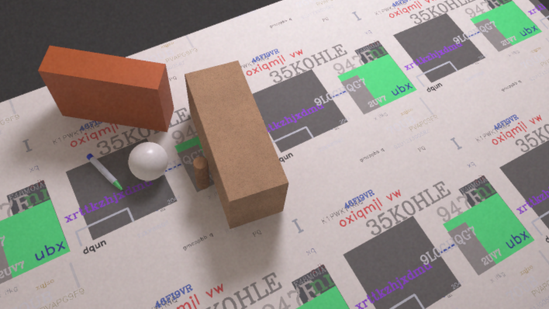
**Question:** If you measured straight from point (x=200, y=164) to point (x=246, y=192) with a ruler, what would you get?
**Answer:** 0.108 m

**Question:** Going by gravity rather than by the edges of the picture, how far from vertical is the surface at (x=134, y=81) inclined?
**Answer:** 89 deg

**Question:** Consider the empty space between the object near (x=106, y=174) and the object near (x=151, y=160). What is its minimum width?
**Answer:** 0.031 m

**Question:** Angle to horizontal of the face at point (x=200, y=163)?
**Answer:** 0 deg

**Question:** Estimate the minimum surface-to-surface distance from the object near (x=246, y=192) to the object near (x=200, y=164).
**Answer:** 0.007 m

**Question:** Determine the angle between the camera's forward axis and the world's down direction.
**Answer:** 27 deg

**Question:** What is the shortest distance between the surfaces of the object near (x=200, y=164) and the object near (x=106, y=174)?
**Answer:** 0.123 m

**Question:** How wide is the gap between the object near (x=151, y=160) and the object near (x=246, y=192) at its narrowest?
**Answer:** 0.065 m

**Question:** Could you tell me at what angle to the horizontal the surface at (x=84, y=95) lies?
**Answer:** 90 deg

